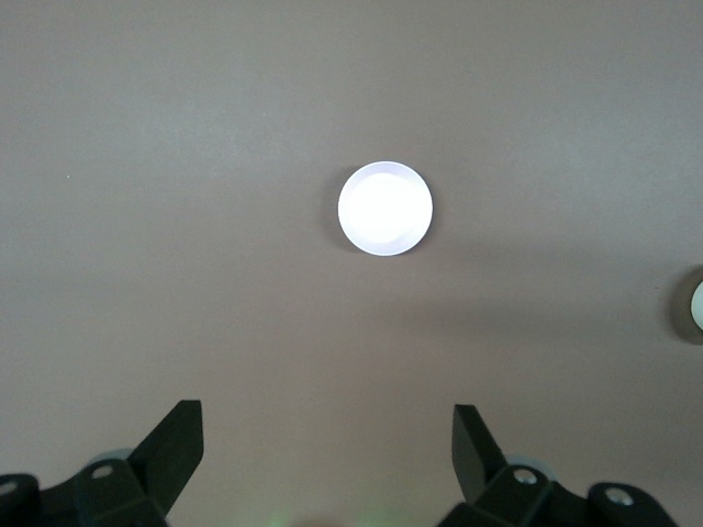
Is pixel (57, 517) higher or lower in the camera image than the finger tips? Lower.
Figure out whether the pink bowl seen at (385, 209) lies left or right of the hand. Right.
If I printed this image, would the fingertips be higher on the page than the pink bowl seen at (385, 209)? No.
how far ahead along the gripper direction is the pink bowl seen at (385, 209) 43.0 cm.
